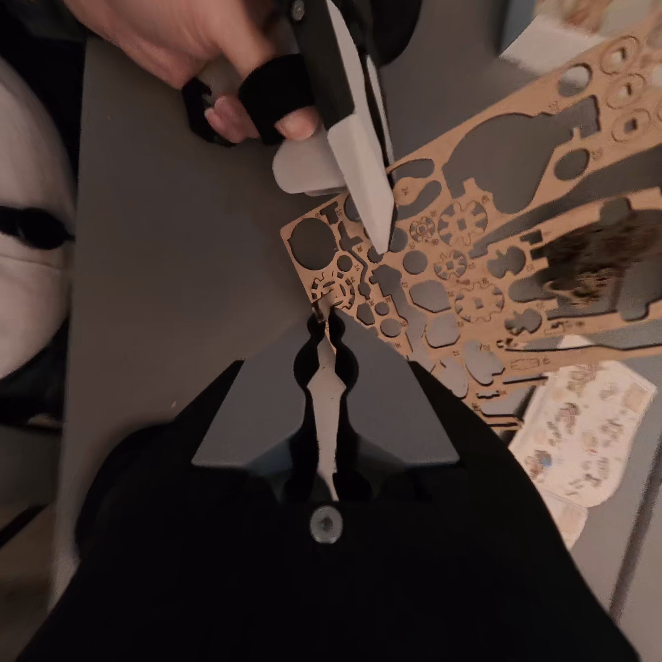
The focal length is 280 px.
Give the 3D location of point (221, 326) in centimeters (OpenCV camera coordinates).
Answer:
(-8.4, -0.3, 21.3)

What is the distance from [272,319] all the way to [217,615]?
18.8 centimetres

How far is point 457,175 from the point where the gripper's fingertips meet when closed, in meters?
0.172

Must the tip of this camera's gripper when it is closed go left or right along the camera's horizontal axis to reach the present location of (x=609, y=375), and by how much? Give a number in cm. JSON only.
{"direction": "right", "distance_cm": 28.8}

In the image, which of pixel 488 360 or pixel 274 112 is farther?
pixel 488 360

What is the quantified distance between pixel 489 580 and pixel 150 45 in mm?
235

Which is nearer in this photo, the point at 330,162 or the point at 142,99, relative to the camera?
the point at 330,162

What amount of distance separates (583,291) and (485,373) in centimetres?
11.0

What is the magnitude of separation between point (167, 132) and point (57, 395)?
316 mm

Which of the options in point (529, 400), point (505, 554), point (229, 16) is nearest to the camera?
point (505, 554)

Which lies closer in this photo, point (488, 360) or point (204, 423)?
point (204, 423)

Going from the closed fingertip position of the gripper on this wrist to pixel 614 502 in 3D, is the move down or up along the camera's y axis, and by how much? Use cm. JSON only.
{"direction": "down", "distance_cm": 20.6}

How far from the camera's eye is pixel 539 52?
209 millimetres

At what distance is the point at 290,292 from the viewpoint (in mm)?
218

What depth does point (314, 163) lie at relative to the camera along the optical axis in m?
0.143

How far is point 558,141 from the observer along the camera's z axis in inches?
9.40

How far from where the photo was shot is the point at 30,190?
0.713 ft

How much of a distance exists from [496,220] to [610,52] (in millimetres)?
62

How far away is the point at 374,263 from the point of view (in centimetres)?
16.2

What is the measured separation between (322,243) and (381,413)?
6.66 inches

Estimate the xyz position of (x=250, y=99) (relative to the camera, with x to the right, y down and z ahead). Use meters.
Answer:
(-0.037, -0.106, 0.127)

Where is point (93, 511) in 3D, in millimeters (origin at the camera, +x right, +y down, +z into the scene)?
(-166, 126, 194)

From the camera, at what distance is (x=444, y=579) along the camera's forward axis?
0.044 meters

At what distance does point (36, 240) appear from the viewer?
21.2 centimetres

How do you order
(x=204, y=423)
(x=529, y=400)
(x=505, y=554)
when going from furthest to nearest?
(x=529, y=400) > (x=204, y=423) > (x=505, y=554)

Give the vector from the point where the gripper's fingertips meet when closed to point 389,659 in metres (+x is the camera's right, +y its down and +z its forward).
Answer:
(0.009, 0.057, -0.116)

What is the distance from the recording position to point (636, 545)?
33.0 cm
